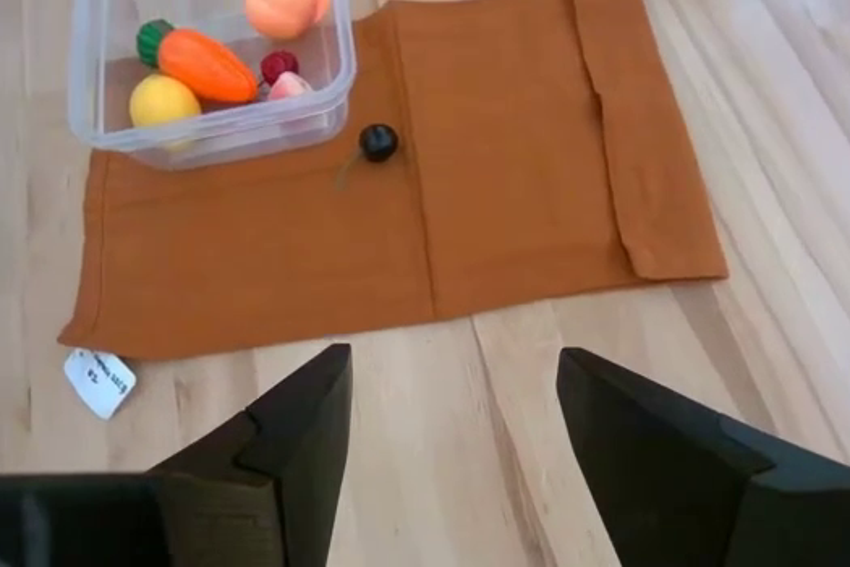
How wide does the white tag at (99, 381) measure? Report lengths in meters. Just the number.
0.034

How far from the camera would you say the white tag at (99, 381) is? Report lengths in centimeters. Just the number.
31.4

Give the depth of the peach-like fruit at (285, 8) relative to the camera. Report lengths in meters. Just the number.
0.351

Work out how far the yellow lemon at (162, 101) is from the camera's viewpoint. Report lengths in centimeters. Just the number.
32.5

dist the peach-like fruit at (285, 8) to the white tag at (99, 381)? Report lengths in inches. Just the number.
10.5

